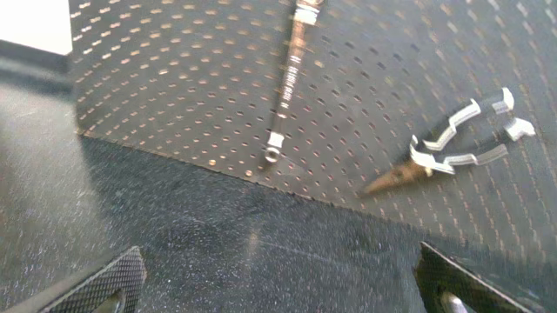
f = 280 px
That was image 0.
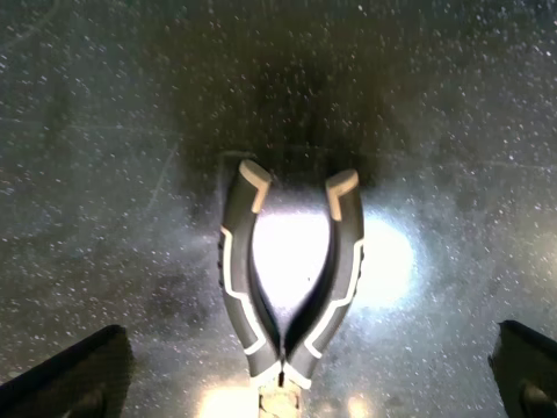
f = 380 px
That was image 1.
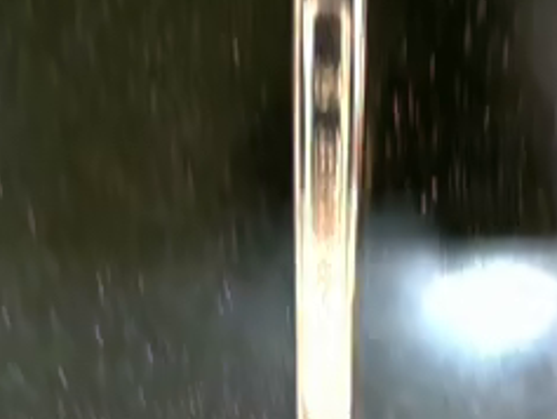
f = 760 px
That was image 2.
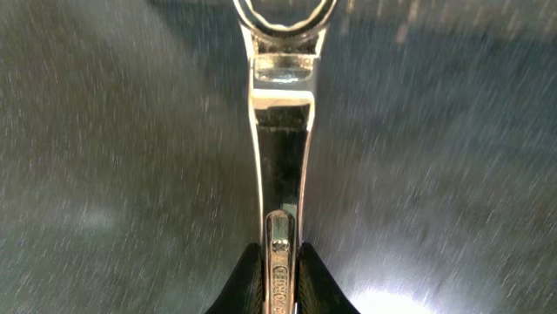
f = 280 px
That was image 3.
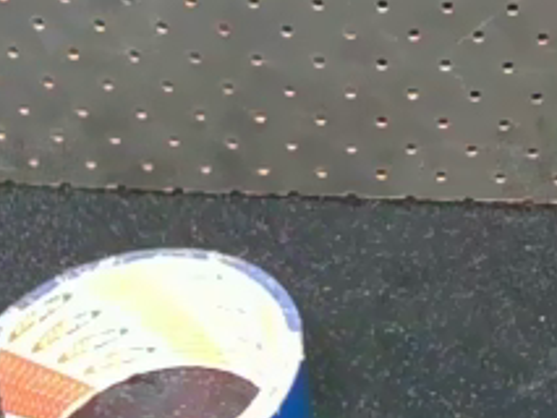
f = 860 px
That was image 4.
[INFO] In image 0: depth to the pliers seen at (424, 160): 0.297 meters
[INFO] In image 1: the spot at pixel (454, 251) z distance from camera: 0.162 meters
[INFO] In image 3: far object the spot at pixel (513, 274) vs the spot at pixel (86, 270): the spot at pixel (86, 270)
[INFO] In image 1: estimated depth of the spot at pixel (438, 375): 0.180 meters
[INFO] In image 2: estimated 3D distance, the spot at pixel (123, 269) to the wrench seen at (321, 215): 0.041 meters
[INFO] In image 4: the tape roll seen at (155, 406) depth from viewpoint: 0.303 meters
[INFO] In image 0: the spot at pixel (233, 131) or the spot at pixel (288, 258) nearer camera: the spot at pixel (288, 258)
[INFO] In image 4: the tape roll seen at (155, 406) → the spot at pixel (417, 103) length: 0.155 meters
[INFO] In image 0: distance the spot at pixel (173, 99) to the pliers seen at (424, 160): 0.303 meters
